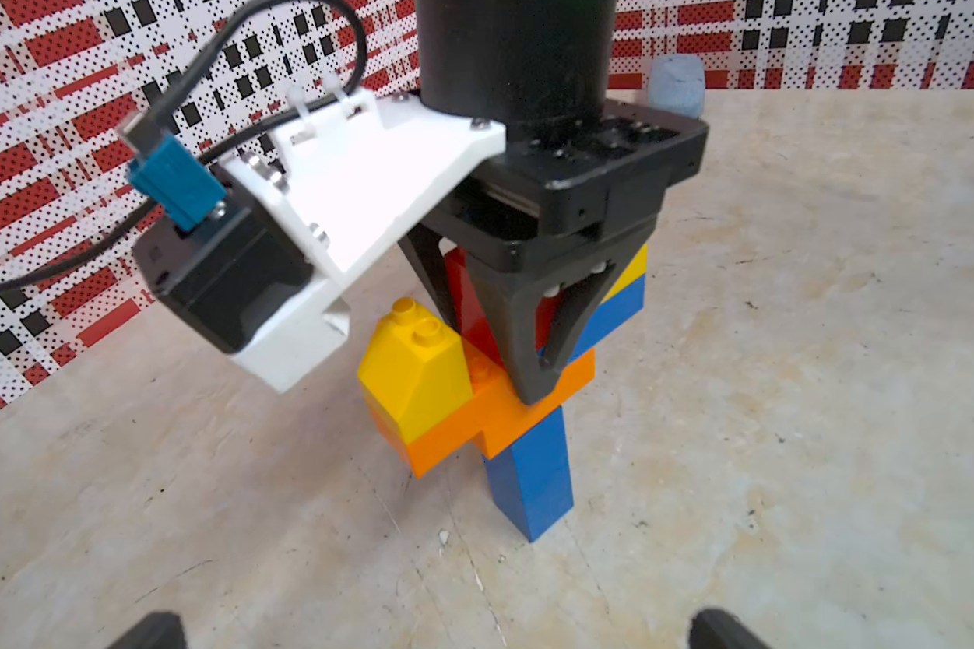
<question>gripper aperture needed for the yellow brick at pixel (415, 373), in cm?</question>
<answer>3.8 centimeters</answer>
